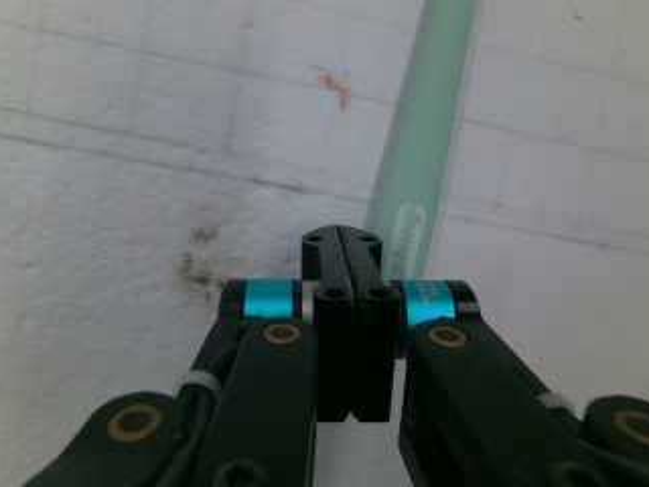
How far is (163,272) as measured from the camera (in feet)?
0.350

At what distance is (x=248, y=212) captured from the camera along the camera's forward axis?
0.109 metres

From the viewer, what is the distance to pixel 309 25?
0.108 meters

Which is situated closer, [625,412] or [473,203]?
[625,412]

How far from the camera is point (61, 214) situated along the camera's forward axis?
102 millimetres

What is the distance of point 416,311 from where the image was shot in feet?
0.254

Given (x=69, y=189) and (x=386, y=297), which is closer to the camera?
(x=386, y=297)

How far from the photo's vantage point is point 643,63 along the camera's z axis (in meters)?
0.123

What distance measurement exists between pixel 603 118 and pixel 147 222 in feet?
0.401

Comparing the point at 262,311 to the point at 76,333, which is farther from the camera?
the point at 76,333

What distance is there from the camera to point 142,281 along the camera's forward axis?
0.106 metres

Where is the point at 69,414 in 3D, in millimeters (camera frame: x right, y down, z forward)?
(-64, 43, 105)

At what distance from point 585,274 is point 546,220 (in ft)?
0.063

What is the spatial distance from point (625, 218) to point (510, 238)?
0.034 meters

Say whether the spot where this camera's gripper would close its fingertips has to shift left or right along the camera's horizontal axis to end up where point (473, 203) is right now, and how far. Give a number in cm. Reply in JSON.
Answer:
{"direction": "right", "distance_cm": 3.7}

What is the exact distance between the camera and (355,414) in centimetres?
7.6

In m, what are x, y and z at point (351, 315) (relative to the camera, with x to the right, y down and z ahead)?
(0.004, 0.012, 0.074)

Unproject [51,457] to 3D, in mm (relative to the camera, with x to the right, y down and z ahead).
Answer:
(-68, 54, 105)

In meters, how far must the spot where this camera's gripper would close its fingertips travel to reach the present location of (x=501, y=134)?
0.057

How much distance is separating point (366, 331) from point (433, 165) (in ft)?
0.191

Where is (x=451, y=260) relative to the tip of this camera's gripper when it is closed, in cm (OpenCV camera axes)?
(3.1, -0.3, 0.4)

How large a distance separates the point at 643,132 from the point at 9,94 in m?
0.162

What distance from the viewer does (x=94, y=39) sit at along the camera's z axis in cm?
10.0

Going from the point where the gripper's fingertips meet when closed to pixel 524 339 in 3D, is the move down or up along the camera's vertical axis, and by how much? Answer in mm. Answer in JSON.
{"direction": "down", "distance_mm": 19}

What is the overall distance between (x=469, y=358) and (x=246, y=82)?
80 millimetres
